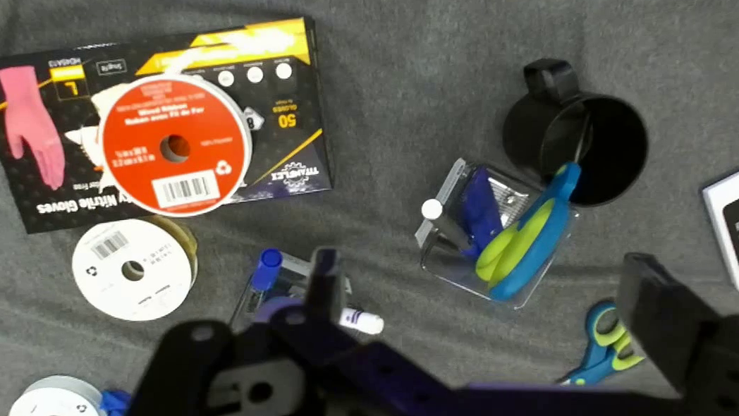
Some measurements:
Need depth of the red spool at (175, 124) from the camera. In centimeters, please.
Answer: 36.4 cm
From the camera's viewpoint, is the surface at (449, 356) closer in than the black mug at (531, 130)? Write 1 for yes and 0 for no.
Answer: 0
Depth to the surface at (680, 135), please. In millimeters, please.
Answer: 470 mm
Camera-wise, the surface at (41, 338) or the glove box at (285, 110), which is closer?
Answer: the glove box at (285, 110)
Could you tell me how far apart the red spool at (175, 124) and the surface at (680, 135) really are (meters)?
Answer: 0.435 m
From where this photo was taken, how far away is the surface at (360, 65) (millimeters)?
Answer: 441 mm
